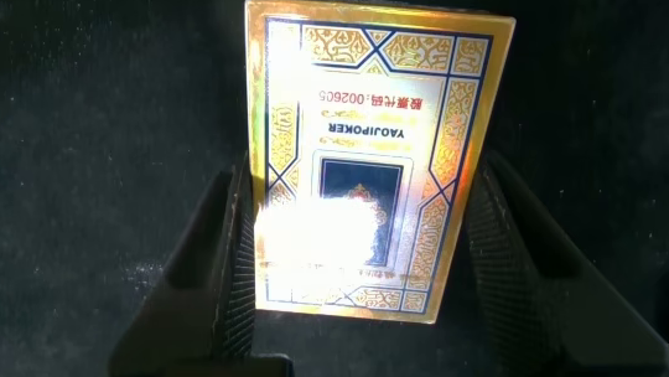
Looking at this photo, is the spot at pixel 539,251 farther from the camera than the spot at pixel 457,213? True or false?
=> false
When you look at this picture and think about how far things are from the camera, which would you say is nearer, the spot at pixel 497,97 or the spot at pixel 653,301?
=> That's the spot at pixel 497,97.
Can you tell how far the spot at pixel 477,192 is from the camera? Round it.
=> 4 inches, roughly.
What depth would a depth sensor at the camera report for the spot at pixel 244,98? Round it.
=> About 4 inches.
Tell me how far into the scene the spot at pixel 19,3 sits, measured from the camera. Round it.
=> I'd estimate 4 inches.
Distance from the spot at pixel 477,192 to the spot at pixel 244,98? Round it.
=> Around 3 inches, point to point.
